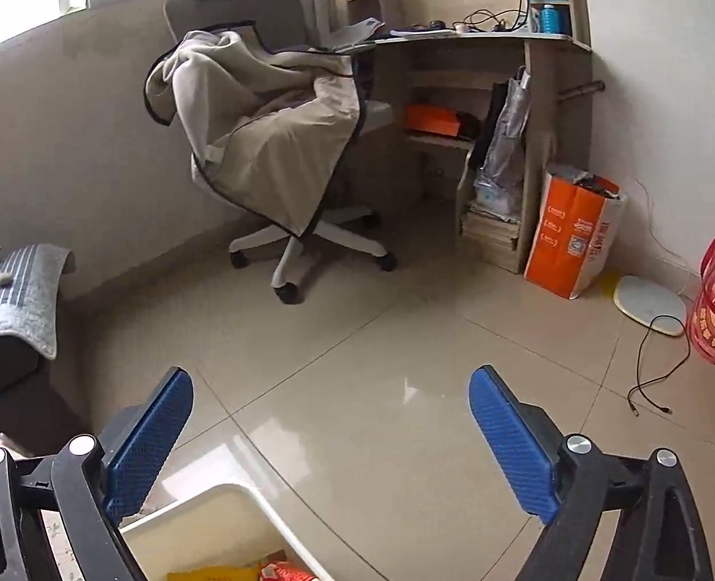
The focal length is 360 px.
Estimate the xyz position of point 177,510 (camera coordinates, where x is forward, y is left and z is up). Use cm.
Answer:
(29.1, 18.5, -23.8)

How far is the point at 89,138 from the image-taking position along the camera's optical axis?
83.5cm

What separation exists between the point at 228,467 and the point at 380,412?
0.324 m

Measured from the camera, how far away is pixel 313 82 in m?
0.867

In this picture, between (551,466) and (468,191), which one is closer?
(551,466)

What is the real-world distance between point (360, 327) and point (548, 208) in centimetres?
59.7

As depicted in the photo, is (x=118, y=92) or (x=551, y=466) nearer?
(x=551, y=466)

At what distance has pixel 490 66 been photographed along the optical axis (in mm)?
1001

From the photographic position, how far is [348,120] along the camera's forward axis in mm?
775

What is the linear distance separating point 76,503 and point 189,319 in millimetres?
1054

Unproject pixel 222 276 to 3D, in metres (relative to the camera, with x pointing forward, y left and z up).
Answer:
(1.169, 0.465, 0.045)

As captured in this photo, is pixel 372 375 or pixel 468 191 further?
pixel 468 191

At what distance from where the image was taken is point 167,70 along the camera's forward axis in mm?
723

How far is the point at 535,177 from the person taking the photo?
0.862 metres

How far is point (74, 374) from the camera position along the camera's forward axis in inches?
27.80

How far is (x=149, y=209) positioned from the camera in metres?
1.094

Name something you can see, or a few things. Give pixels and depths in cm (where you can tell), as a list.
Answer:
- orange bag (572, 238): 81.9 cm
- black cable (651, 377)

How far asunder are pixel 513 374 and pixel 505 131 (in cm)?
59.2
